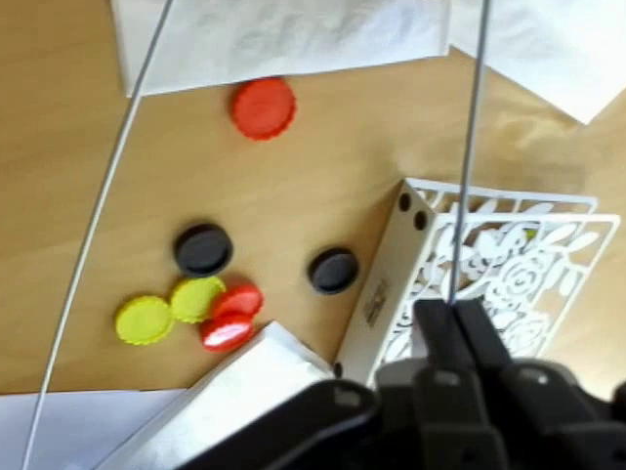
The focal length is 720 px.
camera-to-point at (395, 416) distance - 123 mm.
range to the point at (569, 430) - 103 mm.
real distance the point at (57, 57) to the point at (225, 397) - 249 mm.
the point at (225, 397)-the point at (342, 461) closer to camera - The point at (342, 461).
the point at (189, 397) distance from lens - 460 mm.
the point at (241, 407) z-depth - 481 mm.
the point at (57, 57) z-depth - 305 mm.
